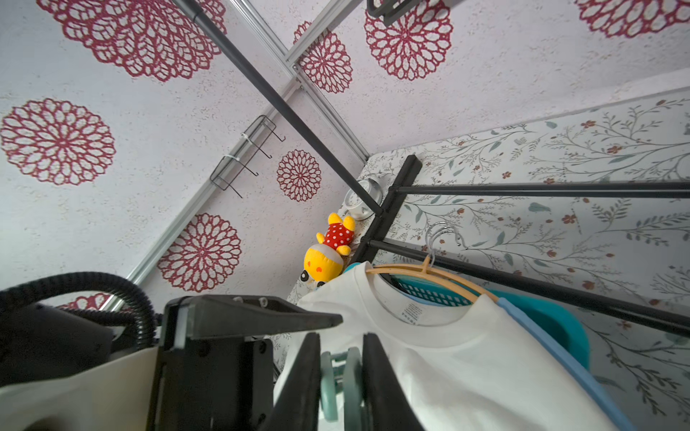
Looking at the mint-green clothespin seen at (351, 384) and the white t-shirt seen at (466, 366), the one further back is the white t-shirt.
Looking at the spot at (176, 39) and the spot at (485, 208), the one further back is the spot at (176, 39).
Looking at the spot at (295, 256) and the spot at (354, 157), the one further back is the spot at (354, 157).
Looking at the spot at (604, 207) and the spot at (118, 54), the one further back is the spot at (118, 54).
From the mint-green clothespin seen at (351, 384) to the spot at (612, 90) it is 25.9 inches.
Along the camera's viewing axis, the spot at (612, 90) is 17.2 inches out.
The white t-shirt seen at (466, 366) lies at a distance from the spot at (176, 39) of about 34.6 inches.
